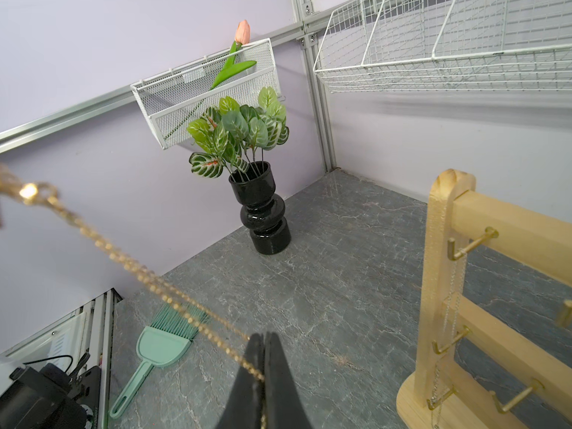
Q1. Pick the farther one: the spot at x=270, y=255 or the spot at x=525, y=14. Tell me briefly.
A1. That would be the spot at x=270, y=255.

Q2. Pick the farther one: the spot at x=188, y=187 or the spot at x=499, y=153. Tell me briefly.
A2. That would be the spot at x=188, y=187.

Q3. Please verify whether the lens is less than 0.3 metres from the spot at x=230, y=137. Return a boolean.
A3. false

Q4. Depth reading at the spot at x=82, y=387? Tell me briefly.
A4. About 0.401 metres from the camera.

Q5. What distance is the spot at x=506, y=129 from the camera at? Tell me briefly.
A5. Estimated at 0.440 metres.

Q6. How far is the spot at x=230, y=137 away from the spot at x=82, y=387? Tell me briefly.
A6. Looks like 0.475 metres.

